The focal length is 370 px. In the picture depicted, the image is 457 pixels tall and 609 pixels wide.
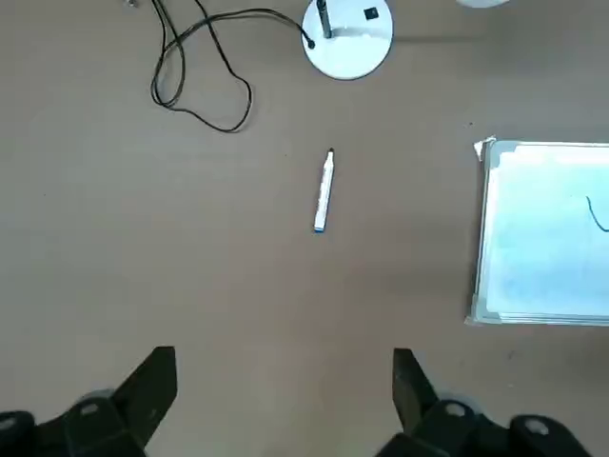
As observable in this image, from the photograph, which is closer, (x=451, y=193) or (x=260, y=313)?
(x=451, y=193)

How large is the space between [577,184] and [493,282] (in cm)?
20.0

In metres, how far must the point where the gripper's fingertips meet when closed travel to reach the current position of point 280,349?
0.510

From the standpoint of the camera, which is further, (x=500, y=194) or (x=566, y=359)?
(x=566, y=359)

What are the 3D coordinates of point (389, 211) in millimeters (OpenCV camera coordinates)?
(136, -36, 603)

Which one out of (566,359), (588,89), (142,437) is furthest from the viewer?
(566,359)

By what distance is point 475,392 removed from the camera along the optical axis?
2.089ft

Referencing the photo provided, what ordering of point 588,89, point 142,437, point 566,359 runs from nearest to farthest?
point 142,437 → point 588,89 → point 566,359

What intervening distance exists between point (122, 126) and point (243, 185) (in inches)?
8.72

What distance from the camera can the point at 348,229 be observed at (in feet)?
2.000

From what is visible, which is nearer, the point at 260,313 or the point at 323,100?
the point at 323,100

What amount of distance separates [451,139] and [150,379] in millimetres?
578

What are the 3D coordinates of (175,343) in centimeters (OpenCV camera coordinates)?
(-23.0, 19.3, 64.8)

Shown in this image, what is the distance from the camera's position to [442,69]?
0.570 m

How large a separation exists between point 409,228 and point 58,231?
59.7 centimetres

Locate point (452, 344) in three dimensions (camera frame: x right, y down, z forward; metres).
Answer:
(0.250, 0.188, 0.627)

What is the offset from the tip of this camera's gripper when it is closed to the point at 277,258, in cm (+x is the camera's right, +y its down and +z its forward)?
(-4.0, -0.9, 46.5)

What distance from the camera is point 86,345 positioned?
0.657 meters

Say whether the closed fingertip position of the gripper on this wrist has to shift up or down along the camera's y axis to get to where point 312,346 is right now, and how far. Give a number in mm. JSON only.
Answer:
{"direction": "down", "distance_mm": 143}

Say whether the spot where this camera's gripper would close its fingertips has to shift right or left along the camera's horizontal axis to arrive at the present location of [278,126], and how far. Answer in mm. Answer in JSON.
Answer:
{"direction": "left", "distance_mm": 36}

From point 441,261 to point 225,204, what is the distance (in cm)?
36.8

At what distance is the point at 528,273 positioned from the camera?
599 millimetres

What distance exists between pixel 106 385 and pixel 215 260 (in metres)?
0.314

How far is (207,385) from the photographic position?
656 millimetres

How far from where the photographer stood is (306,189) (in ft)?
1.983

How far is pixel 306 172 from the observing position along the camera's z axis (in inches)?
23.65

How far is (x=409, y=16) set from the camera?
1.843 ft
